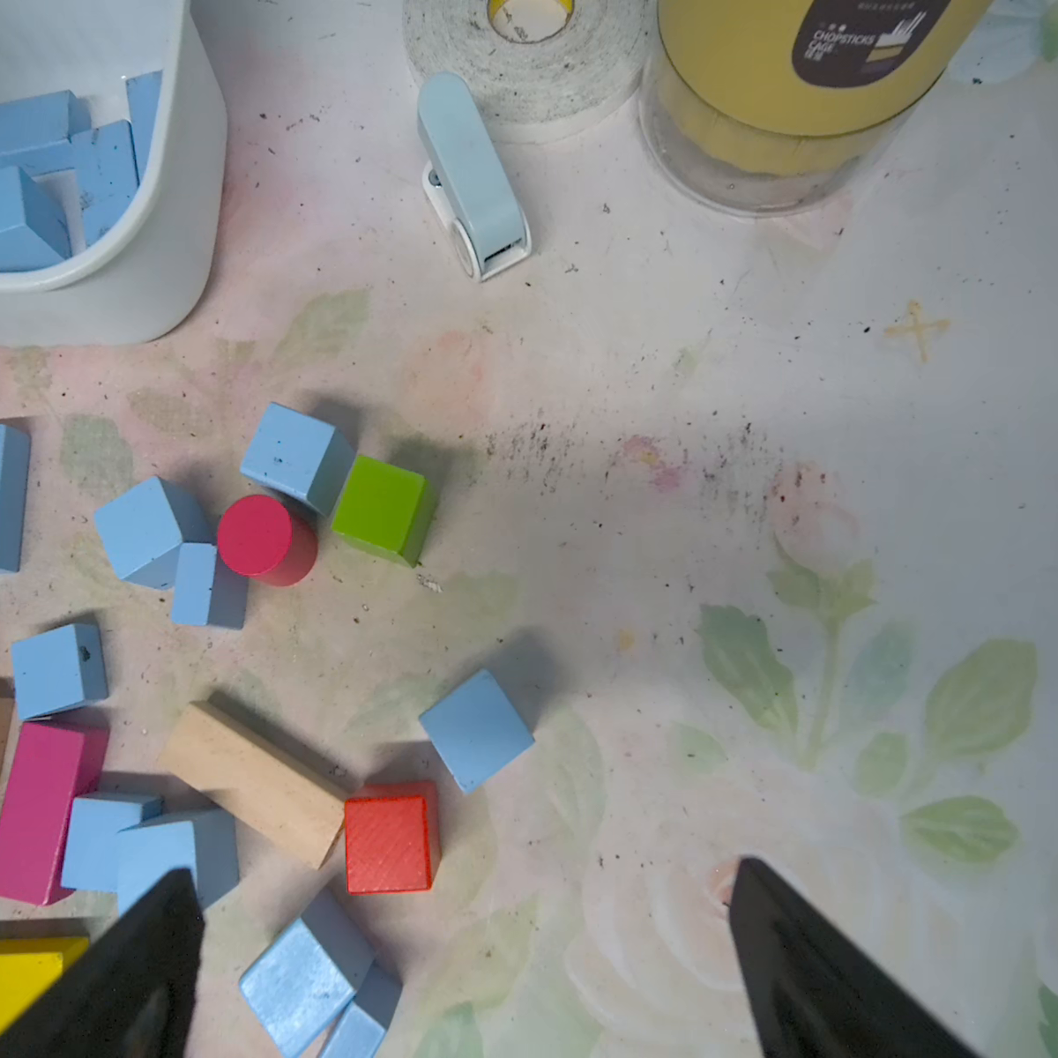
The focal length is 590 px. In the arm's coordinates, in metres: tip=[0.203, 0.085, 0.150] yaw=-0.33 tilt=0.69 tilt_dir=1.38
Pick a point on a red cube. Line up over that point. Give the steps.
Red cube: at (387, 813)
Where the gripper would land: (491, 782)
Error right in the picture ≈ -0.037 m
Error up in the picture ≈ -0.010 m
Picture right, in the arm's axes = (cos(yaw), sin(yaw)) = (cos(-0.33), sin(-0.33)) = (0.946, -0.324)
Picture up, in the arm's axes = (-sin(yaw), cos(yaw)) = (0.324, 0.946)
Move = error right × picture right + error up × picture up = -0.037 × (0.946, -0.324) + (-0.010) × (0.324, 0.946) = (-0.038, 0.003) m
Goal = tip + move = (0.203, 0.085) + (-0.038, 0.003) = (0.165, 0.088) m
Distance to move = √((-0.038)² + 0.003²) = 0.038 m
Lined up before the move (within 0.02 m)? 0.038 ≥ 0.02, so no
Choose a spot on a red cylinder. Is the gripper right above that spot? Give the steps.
Red cylinder: at (270, 545)
Where the gripper would land: (491, 782)
Error right in the picture ≈ -0.084 m
Error up in the picture ≈ 0.078 m
Picture right, in the arm's axes = (cos(yaw), sin(yaw)) = (cos(-0.33), sin(-0.33)) = (0.946, -0.324)
Picture up, in the arm's axes = (-sin(yaw), cos(yaw)) = (0.324, 0.946)
Move = error right × picture right + error up × picture up = -0.084 × (0.946, -0.324) + 0.078 × (0.324, 0.946) = (-0.054, 0.101) m
Goal = tip + move = (0.203, 0.085) + (-0.054, 0.101) = (0.149, 0.186) m
Distance to move = √((-0.054)² + 0.101²) = 0.115 m
Lined up (within 0.02 m)? 0.115 ≥ 0.02, so no
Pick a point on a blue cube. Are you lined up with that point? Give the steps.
Blue cube: at (475, 729)
Where the gripper would land: (491, 782)
Error right in the picture ≈ -0.006 m
Error up in the picture ≈ 0.016 m
Picture right, in the arm's axes = (cos(yaw), sin(yaw)) = (cos(-0.33), sin(-0.33)) = (0.946, -0.324)
Picture up, in the arm's axes = (-sin(yaw), cos(yaw)) = (0.324, 0.946)
Move = error right × picture right + error up × picture up = -0.006 × (0.946, -0.324) + 0.016 × (0.324, 0.946) = (0.000, 0.017) m
Goal = tip + move = (0.203, 0.085) + (0.000, 0.017) = (0.203, 0.102) m
Distance to move = √(0.000² + 0.017²) = 0.017 m
Lined up (within 0.02 m)? 0.017 < 0.02, so yes
